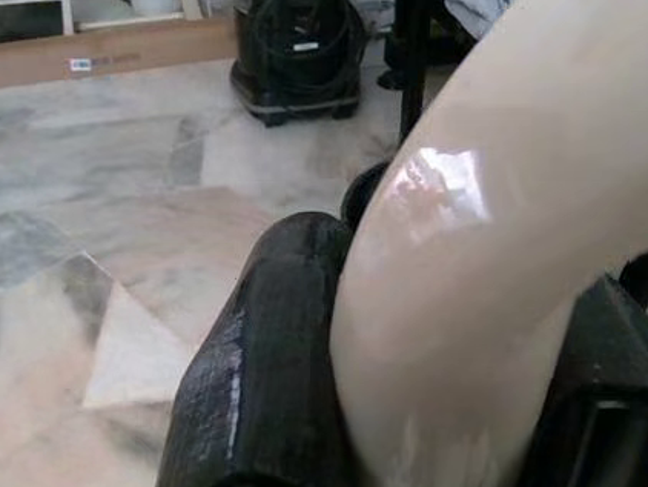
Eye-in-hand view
### Distance of the surface at (x=610, y=79) from the lens, in mm? Roughly is fine. Spell it out.
Sixty-three millimetres.

### depth from camera for the surface at (x=619, y=69)
Use mm. Roughly is fine. Spell it out.
Sixty-two millimetres.

### what depth is the surface at (x=125, y=467) at
Use mm. Roughly is fine. Spell it out.
Eight hundred sixty-three millimetres.

### Let me know the depth of the surface at (x=624, y=160). Use mm. Roughly is fine. Spell it out.
Sixty-four millimetres.

